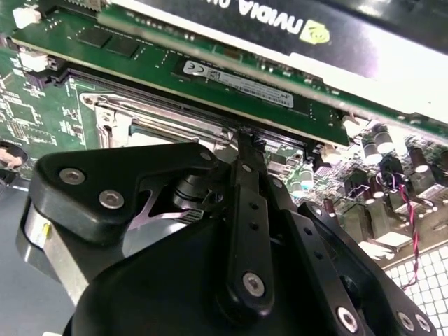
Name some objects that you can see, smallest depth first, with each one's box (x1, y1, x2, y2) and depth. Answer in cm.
1. green RAM module: [97, 5, 448, 144], 4.8 cm
2. green RAM module: [12, 10, 349, 146], 10.6 cm
3. silver cylindrical capacitor: [374, 130, 395, 154], 13.9 cm
4. red and black wire: [398, 185, 419, 290], 14.6 cm
5. silver cylindrical capacitor: [363, 141, 382, 165], 14.8 cm
6. silver cylindrical capacitor: [300, 164, 314, 191], 17.4 cm
7. silver cylindrical capacitor: [290, 181, 303, 198], 18.1 cm

